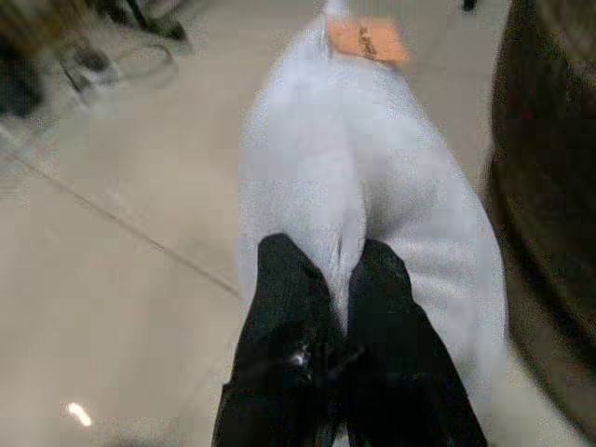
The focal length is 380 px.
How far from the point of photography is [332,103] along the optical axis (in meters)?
0.12

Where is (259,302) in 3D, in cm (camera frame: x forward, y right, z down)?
(6.6, -0.7, 1.5)

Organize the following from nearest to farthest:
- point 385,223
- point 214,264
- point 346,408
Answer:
point 346,408
point 385,223
point 214,264

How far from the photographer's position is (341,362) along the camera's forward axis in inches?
2.48

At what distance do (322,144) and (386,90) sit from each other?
0.167ft

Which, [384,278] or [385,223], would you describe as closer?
[384,278]

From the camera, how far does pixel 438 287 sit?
104mm

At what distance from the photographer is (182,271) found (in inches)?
28.78

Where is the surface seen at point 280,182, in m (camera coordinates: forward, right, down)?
(0.100, -0.005, -0.010)

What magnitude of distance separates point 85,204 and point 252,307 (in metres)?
0.92

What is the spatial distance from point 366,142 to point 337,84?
39 millimetres

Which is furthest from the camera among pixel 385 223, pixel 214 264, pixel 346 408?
pixel 214 264

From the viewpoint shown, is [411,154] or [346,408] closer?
[346,408]

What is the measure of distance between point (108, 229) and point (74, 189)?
0.554 feet

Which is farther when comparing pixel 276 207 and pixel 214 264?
pixel 214 264

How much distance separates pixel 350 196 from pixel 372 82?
7.6 cm

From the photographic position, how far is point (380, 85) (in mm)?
137

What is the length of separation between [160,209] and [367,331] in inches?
31.91

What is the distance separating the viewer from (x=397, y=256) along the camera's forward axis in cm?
7.2

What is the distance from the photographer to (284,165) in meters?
0.10

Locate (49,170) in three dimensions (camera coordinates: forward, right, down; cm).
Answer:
(93.6, -61.9, -12.0)

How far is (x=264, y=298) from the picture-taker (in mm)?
66

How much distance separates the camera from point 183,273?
0.73 metres
